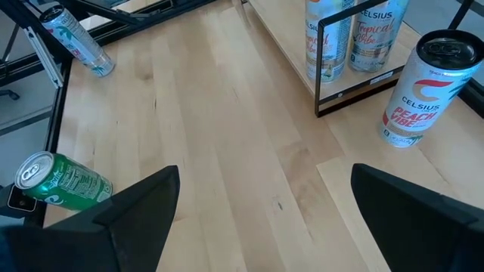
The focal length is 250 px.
Turn this picture upside down. Is the can at column 446, row 57 then on the left or right of the canned beverage at column 54, row 180?
Options: left | right
Answer:
left
If a text caption were centered exactly between the canned beverage at column 54, row 180 and the can at column 446, row 57, on which side of the caption would the can at column 446, row 57 be: right or left?
Options: right | left
Answer:
right
